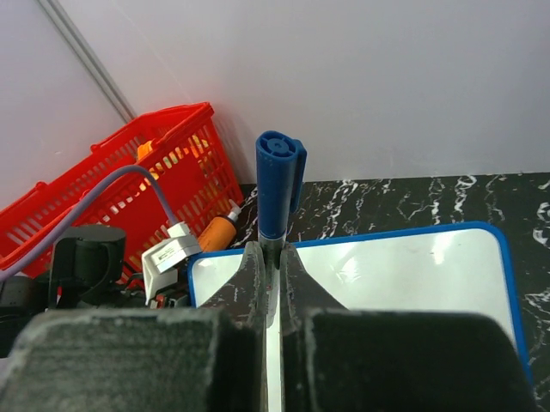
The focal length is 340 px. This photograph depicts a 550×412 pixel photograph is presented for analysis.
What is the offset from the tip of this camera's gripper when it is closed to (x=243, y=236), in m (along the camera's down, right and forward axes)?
(0.036, -0.070, 0.544)

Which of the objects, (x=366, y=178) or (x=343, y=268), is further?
(x=366, y=178)

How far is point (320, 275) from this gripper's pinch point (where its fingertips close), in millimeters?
181

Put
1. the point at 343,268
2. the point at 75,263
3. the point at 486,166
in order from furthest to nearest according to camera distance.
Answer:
the point at 486,166
the point at 75,263
the point at 343,268

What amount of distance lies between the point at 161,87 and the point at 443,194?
627 mm

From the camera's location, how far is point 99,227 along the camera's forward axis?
364mm

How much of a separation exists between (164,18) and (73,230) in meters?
0.463

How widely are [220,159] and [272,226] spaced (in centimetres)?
61.1

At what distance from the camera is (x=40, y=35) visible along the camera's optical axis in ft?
2.339

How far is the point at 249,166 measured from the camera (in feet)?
2.656

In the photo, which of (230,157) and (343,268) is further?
(230,157)

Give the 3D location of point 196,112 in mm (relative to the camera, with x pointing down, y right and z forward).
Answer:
(-185, -156, 637)

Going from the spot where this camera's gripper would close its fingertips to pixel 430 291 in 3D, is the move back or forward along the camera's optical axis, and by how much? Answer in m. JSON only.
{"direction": "forward", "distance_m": 0.125}

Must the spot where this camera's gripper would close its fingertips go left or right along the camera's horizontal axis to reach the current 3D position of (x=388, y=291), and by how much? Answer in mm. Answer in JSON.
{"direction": "right", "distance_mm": 97}

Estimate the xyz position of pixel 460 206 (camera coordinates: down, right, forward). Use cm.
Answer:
(-0.5, 28.1, 51.7)

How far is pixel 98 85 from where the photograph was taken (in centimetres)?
81.2

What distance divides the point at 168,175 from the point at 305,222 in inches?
10.66

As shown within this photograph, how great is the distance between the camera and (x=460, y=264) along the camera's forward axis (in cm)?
26.5

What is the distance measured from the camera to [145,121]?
838 millimetres

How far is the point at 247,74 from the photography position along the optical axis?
0.623m

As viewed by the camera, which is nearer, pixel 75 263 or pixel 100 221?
pixel 75 263

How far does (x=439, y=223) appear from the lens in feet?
1.670

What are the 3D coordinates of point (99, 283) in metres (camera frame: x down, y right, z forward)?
(0.076, -0.184, 0.343)

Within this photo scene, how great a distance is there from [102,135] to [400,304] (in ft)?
2.636

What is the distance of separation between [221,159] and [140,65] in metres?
0.279

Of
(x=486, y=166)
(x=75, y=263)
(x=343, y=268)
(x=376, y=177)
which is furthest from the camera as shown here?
(x=376, y=177)

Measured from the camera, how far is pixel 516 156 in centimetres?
50.3
